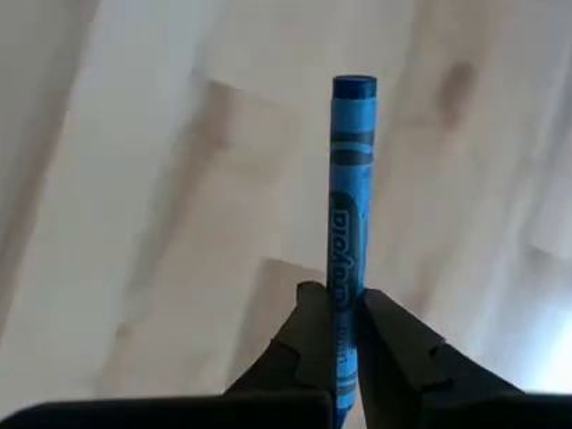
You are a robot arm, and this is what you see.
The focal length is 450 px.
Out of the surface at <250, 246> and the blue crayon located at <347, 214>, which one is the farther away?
the surface at <250, 246>
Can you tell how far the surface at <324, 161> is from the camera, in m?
approximately 0.199 meters
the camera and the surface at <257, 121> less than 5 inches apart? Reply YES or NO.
NO
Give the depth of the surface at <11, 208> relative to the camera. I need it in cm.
approximately 16.8 centimeters
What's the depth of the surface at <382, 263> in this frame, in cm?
approximately 21.2 centimeters
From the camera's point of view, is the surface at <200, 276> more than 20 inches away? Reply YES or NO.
NO
